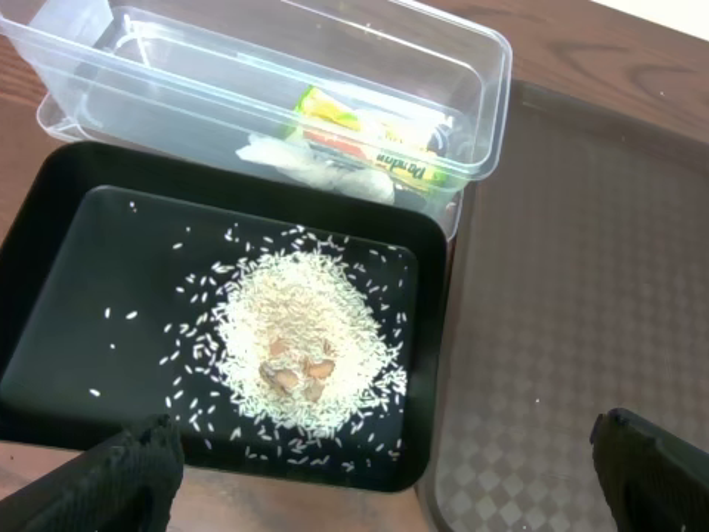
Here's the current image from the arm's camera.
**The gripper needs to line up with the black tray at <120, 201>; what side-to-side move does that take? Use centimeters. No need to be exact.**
19 cm to the left, more or less.

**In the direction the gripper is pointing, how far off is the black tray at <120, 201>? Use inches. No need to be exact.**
The black tray at <120, 201> is 10 in ahead.

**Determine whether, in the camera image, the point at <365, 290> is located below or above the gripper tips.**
In the camera image, the point at <365, 290> is above the gripper tips.

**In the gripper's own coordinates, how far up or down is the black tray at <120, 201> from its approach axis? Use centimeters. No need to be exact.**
Go 4 cm down.

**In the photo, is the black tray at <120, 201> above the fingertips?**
Yes.

